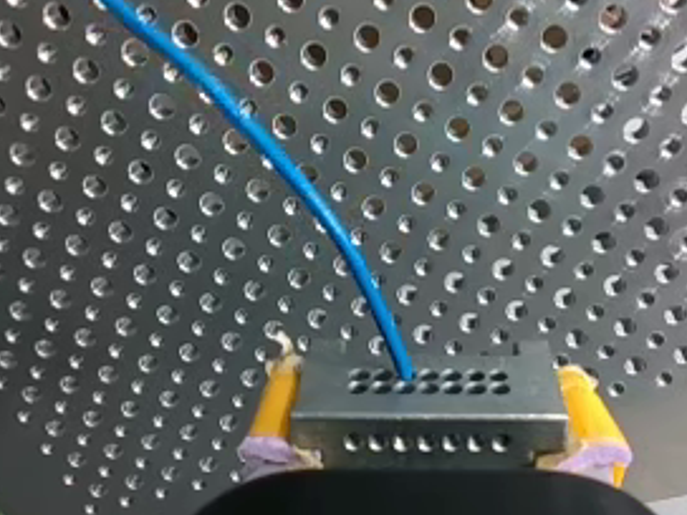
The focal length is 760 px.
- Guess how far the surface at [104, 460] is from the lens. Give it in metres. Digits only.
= 0.372
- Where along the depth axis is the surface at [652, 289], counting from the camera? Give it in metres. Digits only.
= 0.290
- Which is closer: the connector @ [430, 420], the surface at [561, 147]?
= connector @ [430, 420]
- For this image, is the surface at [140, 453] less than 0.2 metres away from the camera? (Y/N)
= N
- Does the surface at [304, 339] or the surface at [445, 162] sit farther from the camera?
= surface at [304, 339]
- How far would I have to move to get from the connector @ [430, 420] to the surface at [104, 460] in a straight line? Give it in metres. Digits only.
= 0.299
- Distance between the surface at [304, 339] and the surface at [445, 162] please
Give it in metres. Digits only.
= 0.099
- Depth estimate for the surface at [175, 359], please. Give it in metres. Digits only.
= 0.339
